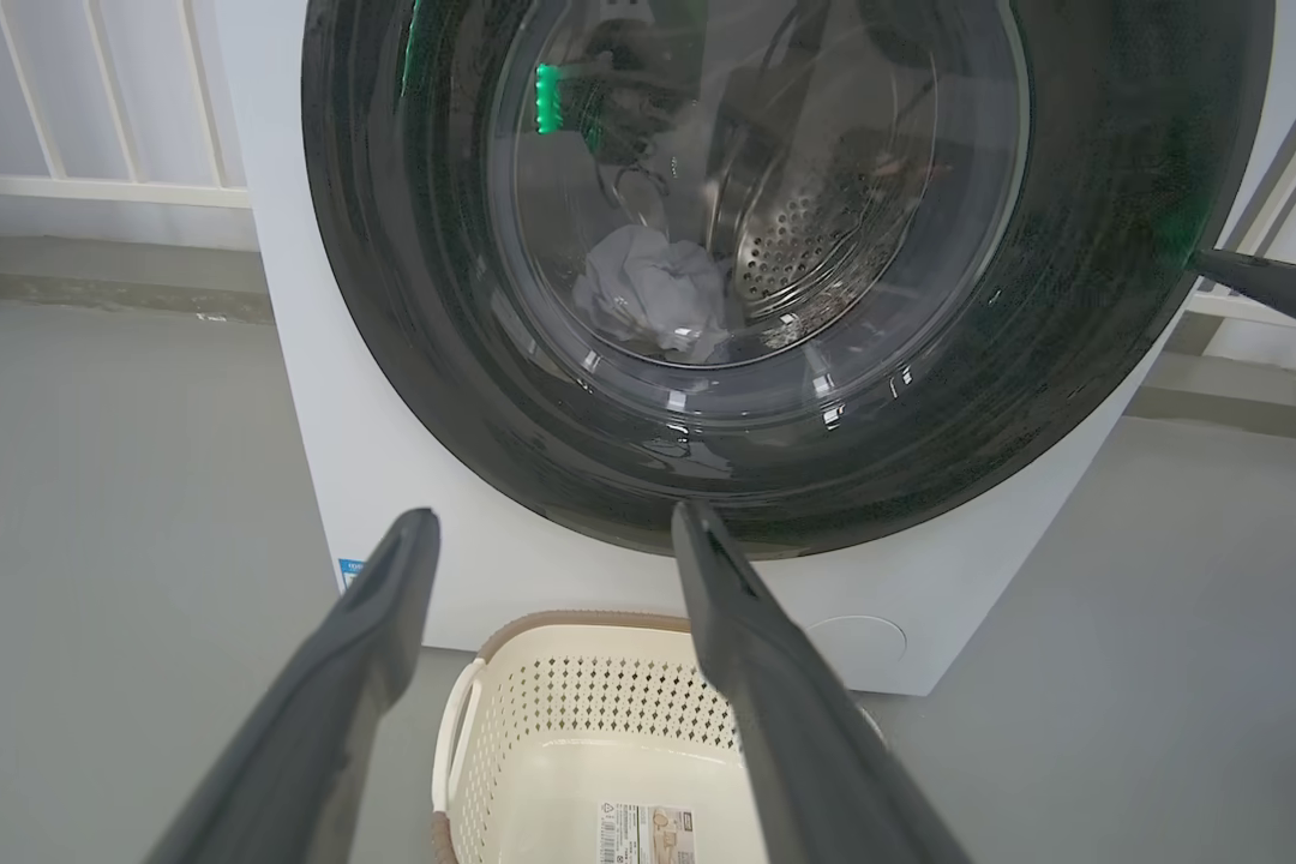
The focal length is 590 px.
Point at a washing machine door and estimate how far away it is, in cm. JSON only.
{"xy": [382, 301], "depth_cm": 33.7}
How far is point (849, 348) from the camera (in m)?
0.383
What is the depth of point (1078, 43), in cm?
24.8
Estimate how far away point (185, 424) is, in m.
0.870
